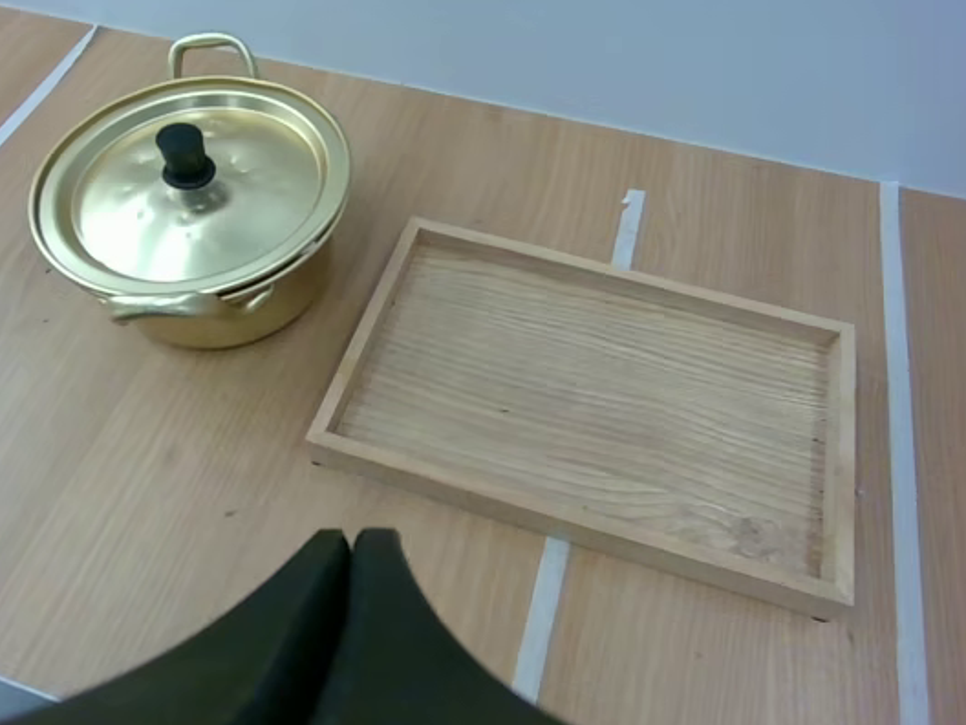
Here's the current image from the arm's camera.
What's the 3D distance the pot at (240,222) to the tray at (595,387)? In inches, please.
8.2 inches

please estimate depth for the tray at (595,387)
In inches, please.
15.3 inches

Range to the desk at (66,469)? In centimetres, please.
37.2 centimetres

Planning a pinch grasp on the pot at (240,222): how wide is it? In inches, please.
6.7 inches

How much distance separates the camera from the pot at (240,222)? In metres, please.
0.364 metres

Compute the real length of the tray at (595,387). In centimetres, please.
26.2 centimetres

